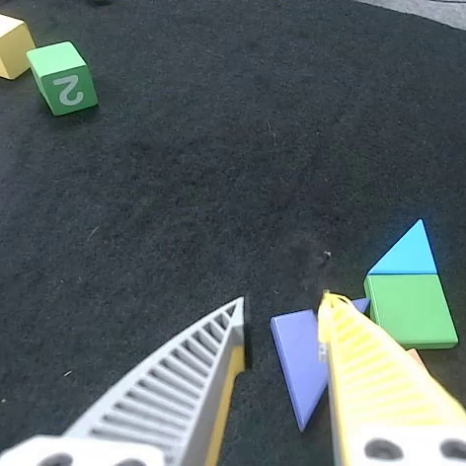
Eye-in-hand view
- the green cube near 62,78, width
- 3.1 centimeters
